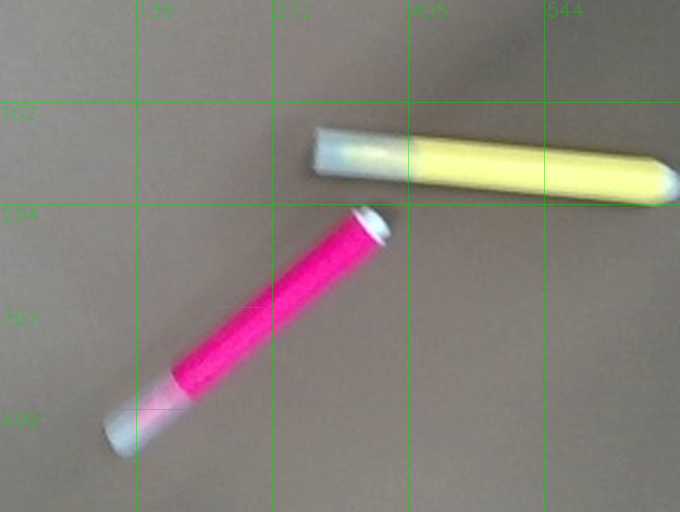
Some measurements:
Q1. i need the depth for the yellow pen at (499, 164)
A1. 33.4 cm

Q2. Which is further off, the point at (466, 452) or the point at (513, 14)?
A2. The point at (466, 452)

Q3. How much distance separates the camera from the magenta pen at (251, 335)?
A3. 34.6 cm

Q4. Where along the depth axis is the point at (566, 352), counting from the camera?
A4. 36.8 cm

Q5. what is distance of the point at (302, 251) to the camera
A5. 34.1 cm

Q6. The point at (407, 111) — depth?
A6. 33.1 cm

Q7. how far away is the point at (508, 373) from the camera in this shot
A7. 36.8 cm

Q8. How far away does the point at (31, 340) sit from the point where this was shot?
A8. 33.7 cm

